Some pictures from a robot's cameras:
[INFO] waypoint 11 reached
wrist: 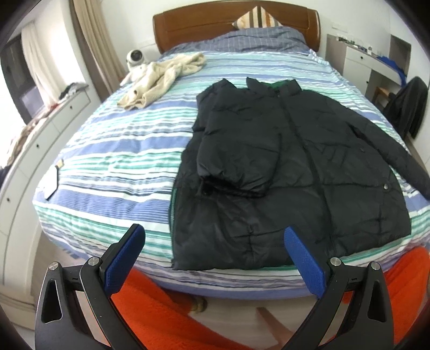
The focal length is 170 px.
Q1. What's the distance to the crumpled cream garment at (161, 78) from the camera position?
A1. 65.3 centimetres.

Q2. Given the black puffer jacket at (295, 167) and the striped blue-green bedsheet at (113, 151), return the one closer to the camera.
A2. The black puffer jacket.

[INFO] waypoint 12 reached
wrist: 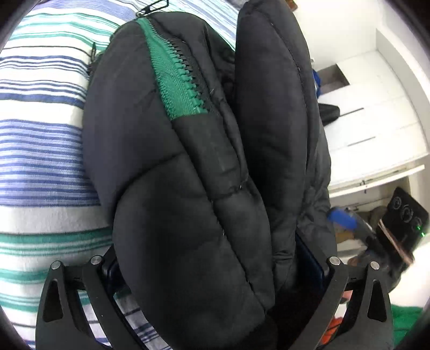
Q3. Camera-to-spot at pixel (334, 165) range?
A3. 175.5 centimetres.

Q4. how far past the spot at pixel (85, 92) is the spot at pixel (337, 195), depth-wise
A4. 156.4 centimetres.

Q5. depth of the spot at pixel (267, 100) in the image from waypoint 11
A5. 44.4 centimetres.

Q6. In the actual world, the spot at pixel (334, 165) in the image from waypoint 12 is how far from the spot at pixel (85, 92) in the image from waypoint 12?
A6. 237.1 centimetres.

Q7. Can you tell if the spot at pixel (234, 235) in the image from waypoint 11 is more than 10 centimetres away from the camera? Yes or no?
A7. Yes.

